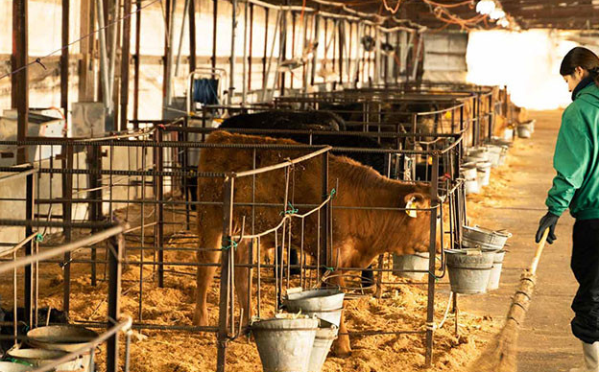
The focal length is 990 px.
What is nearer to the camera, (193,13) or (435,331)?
(435,331)

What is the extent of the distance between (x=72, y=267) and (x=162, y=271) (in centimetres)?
175

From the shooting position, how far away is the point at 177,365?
704 centimetres

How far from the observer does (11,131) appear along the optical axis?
11.3m

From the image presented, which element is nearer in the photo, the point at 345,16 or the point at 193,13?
the point at 193,13

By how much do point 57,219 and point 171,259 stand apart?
59.4 inches

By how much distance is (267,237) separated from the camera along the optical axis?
820cm

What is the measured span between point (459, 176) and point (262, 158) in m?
2.06

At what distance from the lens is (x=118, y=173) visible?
6.87 meters

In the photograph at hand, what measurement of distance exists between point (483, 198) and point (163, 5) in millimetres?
6335

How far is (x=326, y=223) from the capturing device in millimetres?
7842

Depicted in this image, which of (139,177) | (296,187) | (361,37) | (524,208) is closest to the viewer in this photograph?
(296,187)

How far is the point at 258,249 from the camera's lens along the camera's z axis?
20.7 feet

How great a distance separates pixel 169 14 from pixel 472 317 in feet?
31.5

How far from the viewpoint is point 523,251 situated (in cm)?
1173

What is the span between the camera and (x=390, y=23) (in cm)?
3596

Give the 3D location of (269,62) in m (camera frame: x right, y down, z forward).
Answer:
(-0.69, -2.81, 22.47)

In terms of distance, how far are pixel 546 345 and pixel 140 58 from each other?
10381 millimetres

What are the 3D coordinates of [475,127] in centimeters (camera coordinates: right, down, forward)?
(300, -99, 1683)

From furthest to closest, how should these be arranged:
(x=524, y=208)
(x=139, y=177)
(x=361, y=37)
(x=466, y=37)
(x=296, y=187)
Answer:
(x=466, y=37) > (x=361, y=37) > (x=524, y=208) > (x=139, y=177) > (x=296, y=187)

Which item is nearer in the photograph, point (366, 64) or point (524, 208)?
point (524, 208)

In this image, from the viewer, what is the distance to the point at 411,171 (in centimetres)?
1215

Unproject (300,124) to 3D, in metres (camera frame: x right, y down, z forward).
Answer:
(0.02, -0.72, 11.54)
